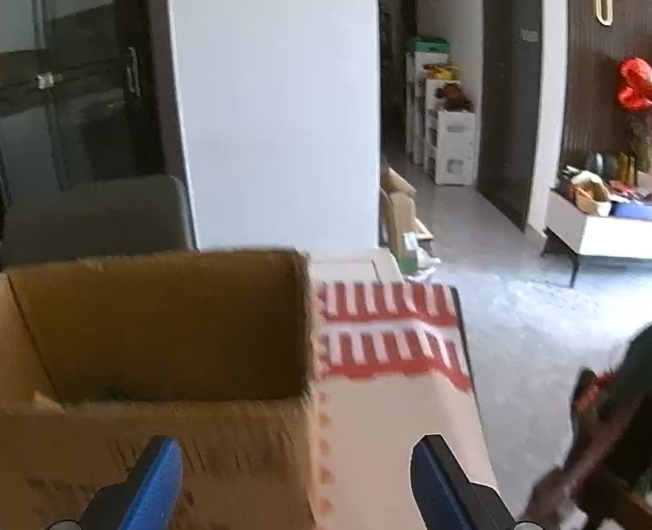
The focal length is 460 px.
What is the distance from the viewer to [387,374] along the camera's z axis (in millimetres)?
416

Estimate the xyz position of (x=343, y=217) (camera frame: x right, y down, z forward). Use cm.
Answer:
(5.8, -15.6, 148.3)

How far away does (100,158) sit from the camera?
1436mm

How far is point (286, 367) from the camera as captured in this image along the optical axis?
341 millimetres

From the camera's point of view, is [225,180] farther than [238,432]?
Yes

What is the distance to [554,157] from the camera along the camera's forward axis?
2.214 meters

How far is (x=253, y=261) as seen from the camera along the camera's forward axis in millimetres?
300

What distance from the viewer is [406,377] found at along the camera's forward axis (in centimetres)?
41.1

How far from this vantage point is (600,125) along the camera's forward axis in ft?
6.777

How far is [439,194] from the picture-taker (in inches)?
131.15

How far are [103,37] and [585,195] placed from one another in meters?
2.076

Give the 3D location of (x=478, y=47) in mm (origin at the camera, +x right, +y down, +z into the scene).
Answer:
(1173, -1689, 3084)

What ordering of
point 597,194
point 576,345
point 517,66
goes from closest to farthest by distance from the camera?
1. point 576,345
2. point 597,194
3. point 517,66

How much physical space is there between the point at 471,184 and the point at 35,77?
3136 millimetres

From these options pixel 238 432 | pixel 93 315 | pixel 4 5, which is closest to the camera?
pixel 238 432

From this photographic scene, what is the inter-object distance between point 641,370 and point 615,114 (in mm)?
2283

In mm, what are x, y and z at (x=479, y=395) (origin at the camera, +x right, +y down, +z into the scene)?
(520, 424, 1422)

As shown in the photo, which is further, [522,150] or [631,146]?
[522,150]

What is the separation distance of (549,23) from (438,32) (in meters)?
2.047

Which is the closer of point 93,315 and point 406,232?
point 93,315

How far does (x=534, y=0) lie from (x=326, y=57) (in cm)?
191.2

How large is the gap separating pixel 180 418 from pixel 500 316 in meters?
1.861

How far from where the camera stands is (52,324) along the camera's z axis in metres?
0.310
